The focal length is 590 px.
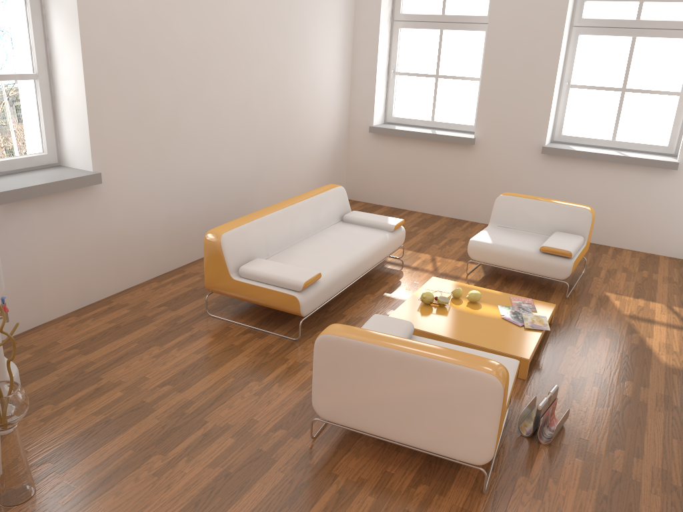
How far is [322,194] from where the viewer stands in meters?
5.43

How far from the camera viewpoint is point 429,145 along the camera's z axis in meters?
7.18

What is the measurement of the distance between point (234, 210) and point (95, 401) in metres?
2.84

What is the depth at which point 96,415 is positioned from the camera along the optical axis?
3.20 meters

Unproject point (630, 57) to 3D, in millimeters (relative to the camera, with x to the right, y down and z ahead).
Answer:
(3042, -2088, 6223)

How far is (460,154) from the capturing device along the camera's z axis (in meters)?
7.03

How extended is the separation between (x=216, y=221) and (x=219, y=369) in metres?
2.24

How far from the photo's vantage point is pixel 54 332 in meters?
4.05

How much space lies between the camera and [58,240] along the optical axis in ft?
13.5

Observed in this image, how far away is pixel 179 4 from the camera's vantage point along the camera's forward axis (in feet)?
15.3

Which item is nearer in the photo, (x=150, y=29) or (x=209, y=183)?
(x=150, y=29)

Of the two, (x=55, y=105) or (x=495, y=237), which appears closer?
(x=55, y=105)

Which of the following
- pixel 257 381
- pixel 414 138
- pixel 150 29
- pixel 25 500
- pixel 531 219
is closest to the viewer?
pixel 25 500

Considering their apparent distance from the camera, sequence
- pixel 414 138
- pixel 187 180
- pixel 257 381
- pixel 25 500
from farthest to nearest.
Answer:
pixel 414 138
pixel 187 180
pixel 257 381
pixel 25 500

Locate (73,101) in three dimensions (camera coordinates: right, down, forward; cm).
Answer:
(-189, -109, 416)

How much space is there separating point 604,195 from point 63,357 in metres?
5.47

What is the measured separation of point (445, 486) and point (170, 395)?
1.62 meters

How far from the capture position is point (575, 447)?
3.14 meters

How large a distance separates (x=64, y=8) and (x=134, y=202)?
144 cm

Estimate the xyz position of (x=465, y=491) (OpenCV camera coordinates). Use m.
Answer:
(0.58, 1.11, 2.78)

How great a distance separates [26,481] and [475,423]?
198 cm

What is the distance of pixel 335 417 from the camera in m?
2.93

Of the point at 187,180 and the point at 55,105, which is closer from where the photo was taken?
the point at 55,105
